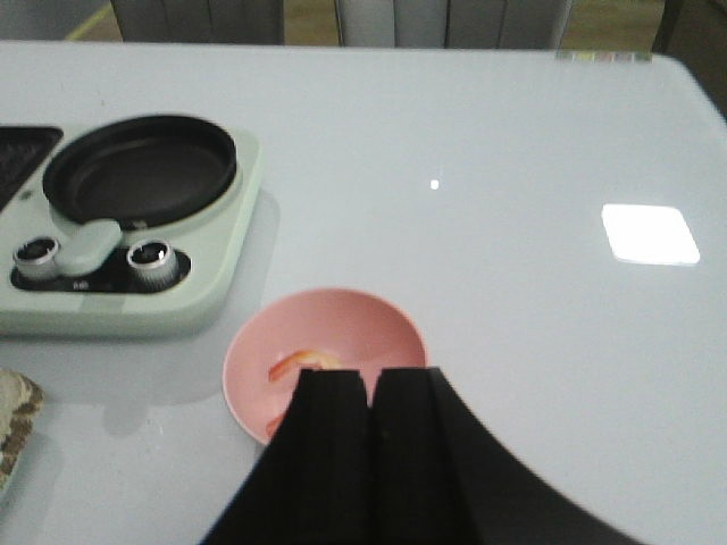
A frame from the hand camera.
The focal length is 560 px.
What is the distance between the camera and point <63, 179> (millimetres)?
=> Looks like 505 millimetres.
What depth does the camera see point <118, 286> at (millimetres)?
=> The camera is 418 millimetres from point <118, 286>.
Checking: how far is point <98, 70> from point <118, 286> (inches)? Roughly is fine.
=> It comes to 21 inches.
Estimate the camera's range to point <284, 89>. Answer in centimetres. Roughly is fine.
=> Looks like 76 centimetres.
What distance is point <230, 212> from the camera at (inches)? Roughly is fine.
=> About 19 inches from the camera.
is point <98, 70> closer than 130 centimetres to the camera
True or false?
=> True.
